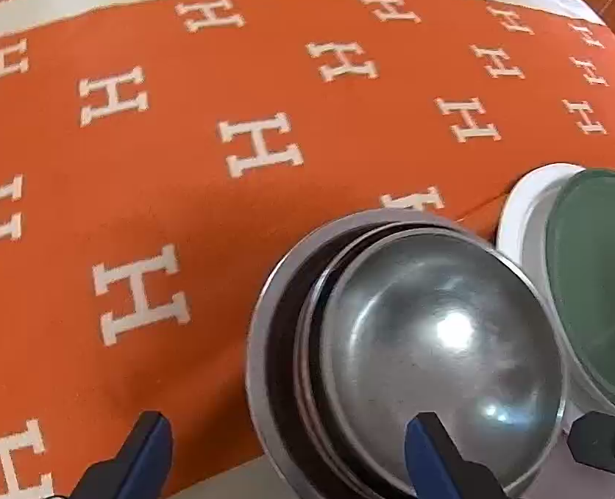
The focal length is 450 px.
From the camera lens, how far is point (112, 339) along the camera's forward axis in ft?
0.68

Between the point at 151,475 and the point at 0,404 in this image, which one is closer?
the point at 151,475

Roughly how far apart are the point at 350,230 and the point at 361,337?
0.06 m

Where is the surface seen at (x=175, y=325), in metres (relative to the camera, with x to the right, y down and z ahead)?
(-0.066, 0.037, 0.217)

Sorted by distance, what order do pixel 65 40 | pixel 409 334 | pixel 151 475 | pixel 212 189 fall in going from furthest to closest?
pixel 65 40, pixel 212 189, pixel 409 334, pixel 151 475

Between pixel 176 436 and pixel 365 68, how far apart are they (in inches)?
11.42

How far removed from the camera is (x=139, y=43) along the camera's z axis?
304 mm

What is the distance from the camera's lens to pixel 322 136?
0.959 ft

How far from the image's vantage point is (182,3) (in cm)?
33.6

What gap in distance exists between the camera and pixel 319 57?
330 millimetres

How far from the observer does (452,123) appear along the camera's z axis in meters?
0.33

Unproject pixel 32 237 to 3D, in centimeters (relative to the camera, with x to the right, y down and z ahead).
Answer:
(-15.3, -1.1, 22.1)

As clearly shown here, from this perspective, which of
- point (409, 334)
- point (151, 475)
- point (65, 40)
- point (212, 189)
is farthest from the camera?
point (65, 40)

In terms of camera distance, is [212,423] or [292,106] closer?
[212,423]

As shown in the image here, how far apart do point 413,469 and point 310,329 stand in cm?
6.7

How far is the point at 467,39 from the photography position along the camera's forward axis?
15.62 inches

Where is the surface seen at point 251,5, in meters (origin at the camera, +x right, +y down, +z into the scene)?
(-0.044, -0.212, 0.349)

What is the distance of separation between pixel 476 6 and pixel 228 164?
376 millimetres

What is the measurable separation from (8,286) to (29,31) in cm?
23.4

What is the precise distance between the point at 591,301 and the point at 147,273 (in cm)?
26.4

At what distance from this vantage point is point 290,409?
0.16 metres

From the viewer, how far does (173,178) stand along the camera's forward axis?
0.838 feet

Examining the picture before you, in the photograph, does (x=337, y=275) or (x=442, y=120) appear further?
(x=442, y=120)
